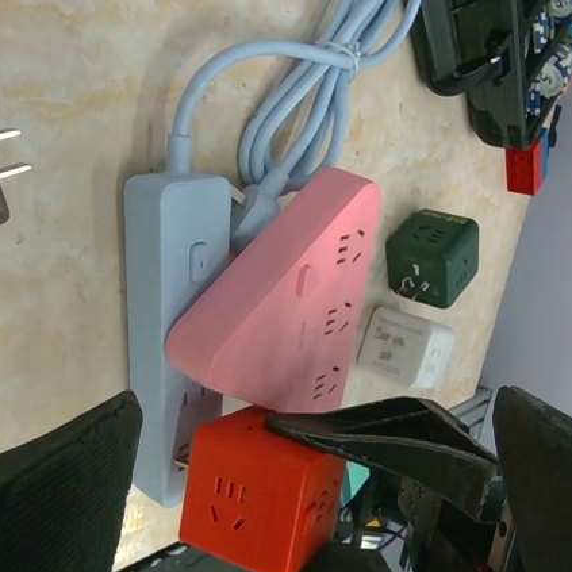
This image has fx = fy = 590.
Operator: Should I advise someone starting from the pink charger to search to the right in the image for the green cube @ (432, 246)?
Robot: yes
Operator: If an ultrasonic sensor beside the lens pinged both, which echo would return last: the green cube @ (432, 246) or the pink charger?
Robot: the green cube
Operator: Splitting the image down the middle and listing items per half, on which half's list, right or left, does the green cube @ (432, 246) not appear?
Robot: left
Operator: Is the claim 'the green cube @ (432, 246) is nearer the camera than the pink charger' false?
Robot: yes
